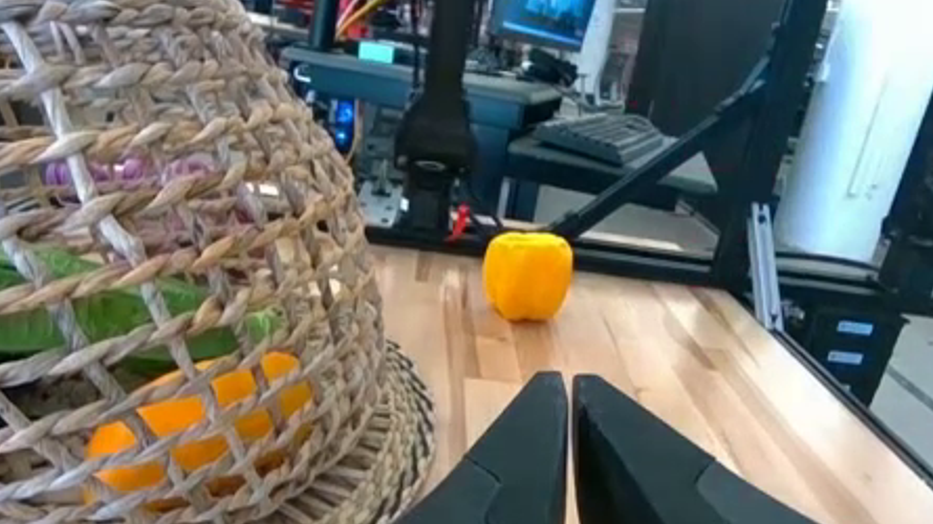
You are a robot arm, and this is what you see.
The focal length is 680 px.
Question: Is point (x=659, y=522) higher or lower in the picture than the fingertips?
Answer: lower

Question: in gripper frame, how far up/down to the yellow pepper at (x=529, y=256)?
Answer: 9.4 cm down

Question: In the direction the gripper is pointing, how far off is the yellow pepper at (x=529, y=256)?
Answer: 37.5 cm

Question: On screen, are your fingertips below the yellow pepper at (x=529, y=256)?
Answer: yes

